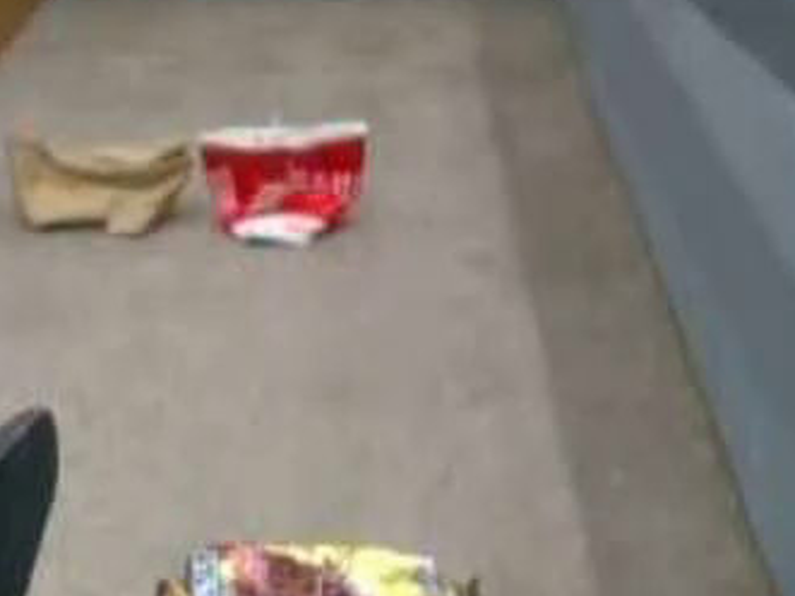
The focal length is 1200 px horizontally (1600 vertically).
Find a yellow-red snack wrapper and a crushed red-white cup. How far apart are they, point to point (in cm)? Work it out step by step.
Yellow-red snack wrapper: pixel (306, 594), depth ≈ 73.4 cm
Crushed red-white cup: pixel (284, 176), depth ≈ 117.3 cm
Offset across the image ≈ 23.1 cm
Depth offset = 117.3 - 73.4 = 43.9 cm
Distance = sqrt(offset across the image^2 + depth offset^2) = sqrt(23.1^2 + 43.9^2) = 49.6 cm
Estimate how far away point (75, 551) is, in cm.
79.4
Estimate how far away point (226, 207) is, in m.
1.18
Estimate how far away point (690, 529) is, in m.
0.82
